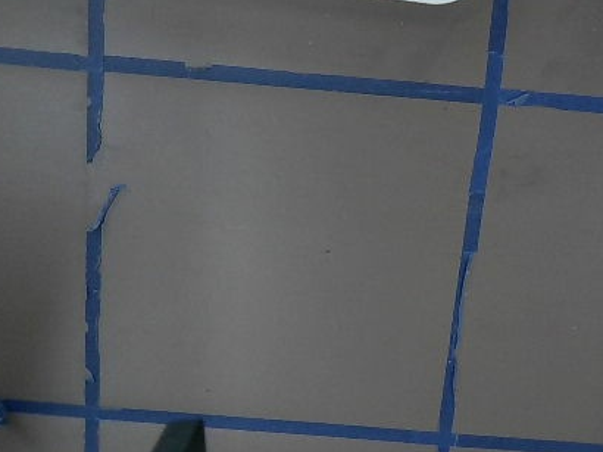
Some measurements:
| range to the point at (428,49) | 16.0 inches |
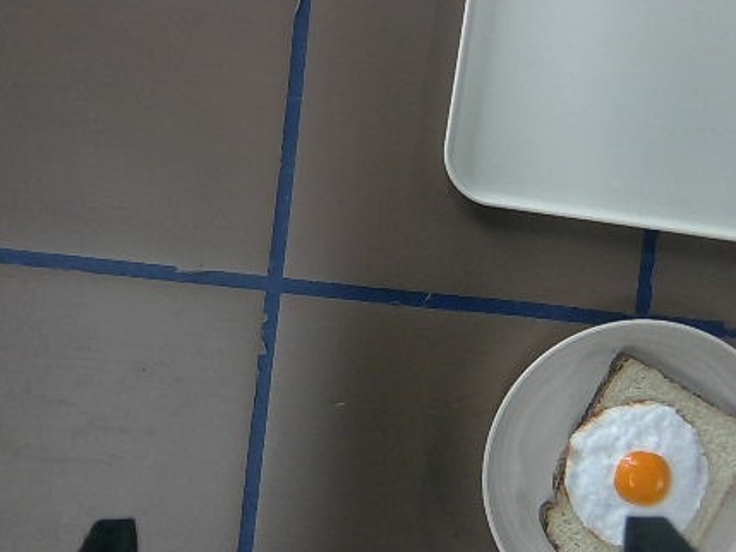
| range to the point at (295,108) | 20.1 inches |
